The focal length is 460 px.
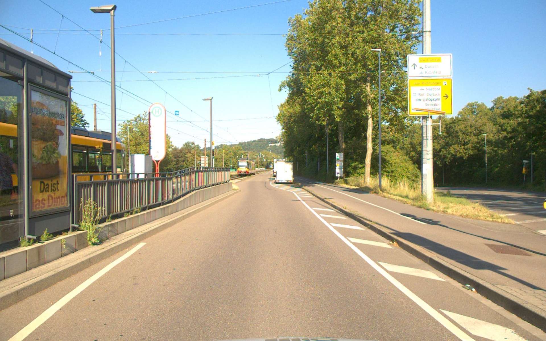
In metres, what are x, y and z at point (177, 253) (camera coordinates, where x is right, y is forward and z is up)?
(-1.83, 8.42, -1.50)

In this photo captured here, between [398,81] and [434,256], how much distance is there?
93.3ft

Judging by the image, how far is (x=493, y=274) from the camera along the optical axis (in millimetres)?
6495

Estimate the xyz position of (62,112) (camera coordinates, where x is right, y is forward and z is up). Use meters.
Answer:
(-3.56, 7.61, 0.87)

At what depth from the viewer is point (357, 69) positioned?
107ft

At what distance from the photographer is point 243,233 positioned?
1137cm

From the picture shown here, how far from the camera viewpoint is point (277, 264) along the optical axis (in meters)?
7.71

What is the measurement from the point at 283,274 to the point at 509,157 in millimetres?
69601

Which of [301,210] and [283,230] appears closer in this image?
[283,230]

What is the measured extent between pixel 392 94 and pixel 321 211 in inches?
795

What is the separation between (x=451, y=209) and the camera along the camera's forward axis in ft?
59.3

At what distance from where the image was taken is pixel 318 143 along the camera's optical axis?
63828mm

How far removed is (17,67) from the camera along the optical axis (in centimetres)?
631

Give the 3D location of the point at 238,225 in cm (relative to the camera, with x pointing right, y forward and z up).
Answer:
(-111, 1306, -156)

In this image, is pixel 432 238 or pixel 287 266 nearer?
pixel 287 266

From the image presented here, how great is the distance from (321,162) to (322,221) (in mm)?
51112

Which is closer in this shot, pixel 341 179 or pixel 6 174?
pixel 6 174

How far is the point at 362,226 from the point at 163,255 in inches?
262

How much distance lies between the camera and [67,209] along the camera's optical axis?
772 cm

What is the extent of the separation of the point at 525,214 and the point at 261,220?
10853 mm

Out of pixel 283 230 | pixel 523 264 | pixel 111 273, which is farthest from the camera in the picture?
pixel 283 230

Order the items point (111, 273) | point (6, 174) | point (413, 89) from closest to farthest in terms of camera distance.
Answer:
point (6, 174) < point (111, 273) < point (413, 89)

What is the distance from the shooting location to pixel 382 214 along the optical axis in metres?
15.9
